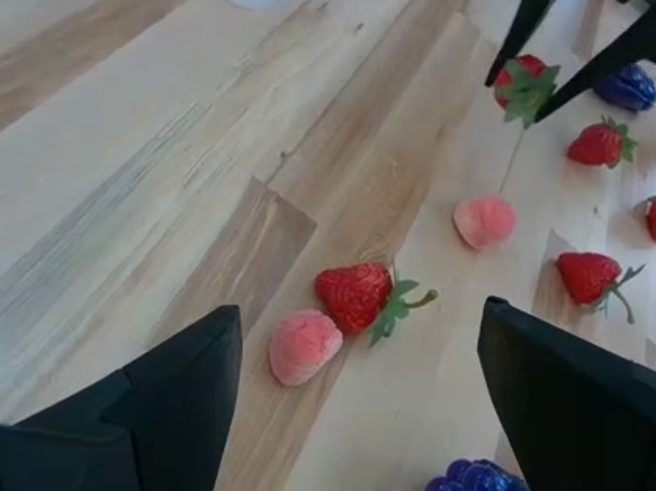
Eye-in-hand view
Next: the point at (520, 285) or the point at (180, 452), which is closer to the camera?
1: the point at (180, 452) 2: the point at (520, 285)
1
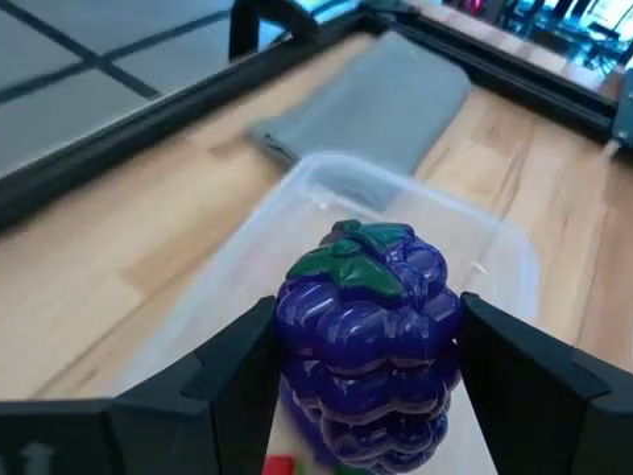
Next: the point at (67, 65) or the point at (567, 421), which is closer to the camera?
1: the point at (67, 65) 2: the point at (567, 421)
2
